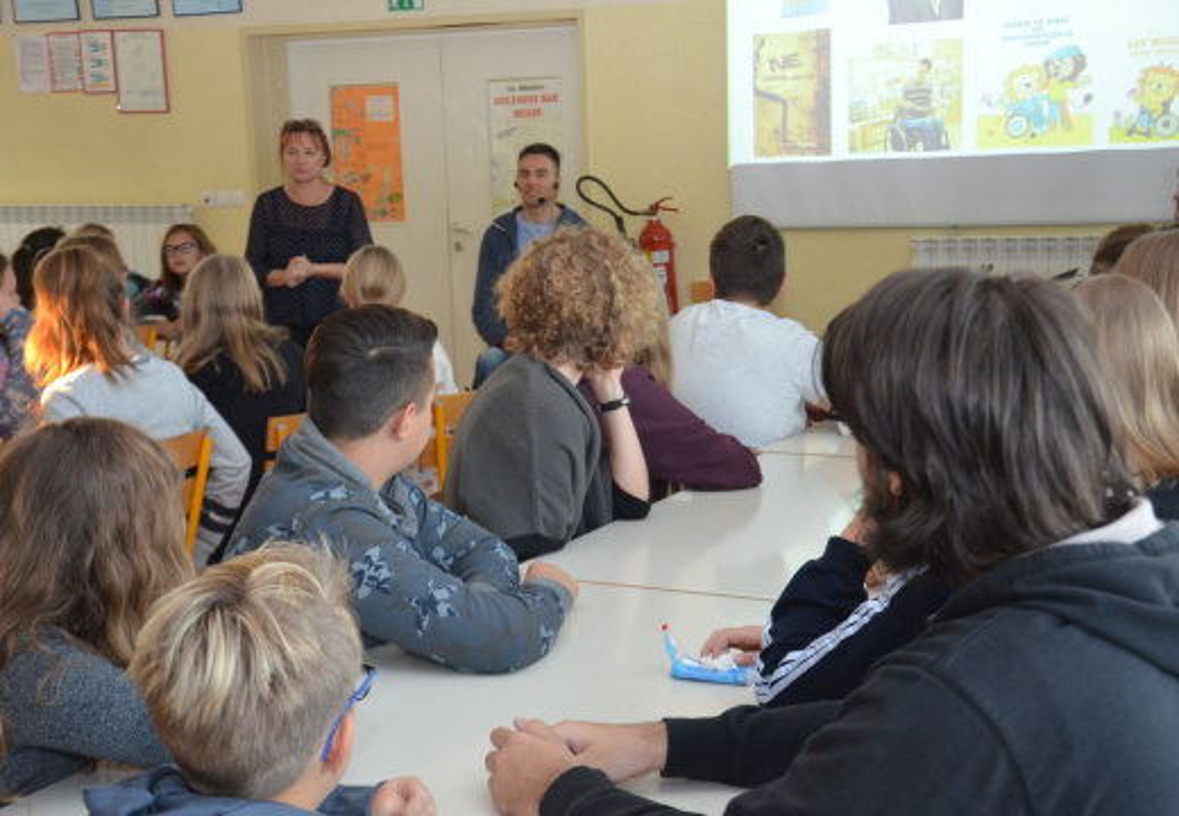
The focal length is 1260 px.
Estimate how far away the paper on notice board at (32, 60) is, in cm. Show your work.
Edge pixels: (30, 34), (34, 94)
Real size ≈ 35.7 cm
Apparent size = √((34 − 30)² + (94 − 34)²) = 60 px
Distance from the camera = focal length × real size ÷ apparent size = 1260 × 35.7 ÷ 60 = 749.7 cm
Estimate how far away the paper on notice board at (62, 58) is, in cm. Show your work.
Edge pixels: (63, 32), (66, 92)
Real size ≈ 35.6 cm
Apparent size = √((66 − 63)² + (92 − 32)²) = 60 px
Distance from the camera = focal length × real size ÷ apparent size = 1260 × 35.6 ÷ 60 = 747.6 cm
